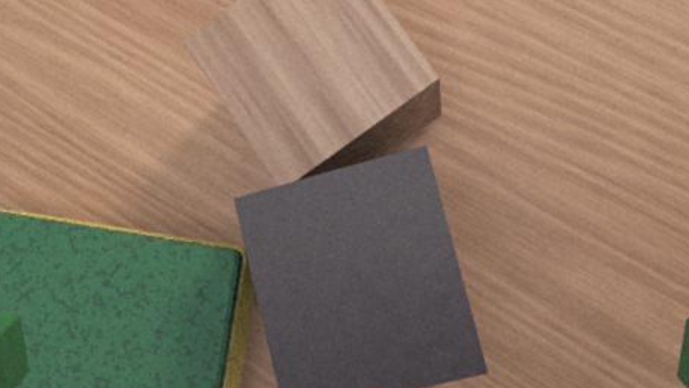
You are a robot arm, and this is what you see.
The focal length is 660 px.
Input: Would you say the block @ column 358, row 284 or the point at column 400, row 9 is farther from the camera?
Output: point at column 400, row 9
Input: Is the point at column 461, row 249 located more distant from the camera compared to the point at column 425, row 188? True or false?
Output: true
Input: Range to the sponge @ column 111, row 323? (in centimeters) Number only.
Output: 19.4
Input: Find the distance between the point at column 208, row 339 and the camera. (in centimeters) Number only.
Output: 18.9
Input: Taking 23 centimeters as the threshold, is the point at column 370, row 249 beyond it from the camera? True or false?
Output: false
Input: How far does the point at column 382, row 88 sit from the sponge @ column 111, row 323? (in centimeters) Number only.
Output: 10.6
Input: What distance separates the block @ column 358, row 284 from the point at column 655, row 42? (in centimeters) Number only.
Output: 12.3
